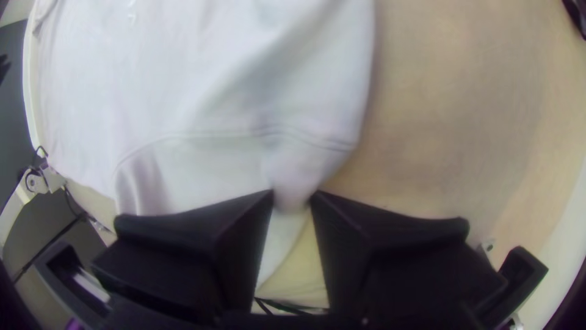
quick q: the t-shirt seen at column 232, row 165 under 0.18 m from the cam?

Yes.

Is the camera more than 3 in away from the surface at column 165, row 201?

Yes.

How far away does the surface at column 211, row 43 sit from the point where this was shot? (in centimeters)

9.7

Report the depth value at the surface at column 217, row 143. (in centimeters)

11.1

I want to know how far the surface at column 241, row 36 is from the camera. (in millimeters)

93

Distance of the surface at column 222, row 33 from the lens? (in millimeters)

94

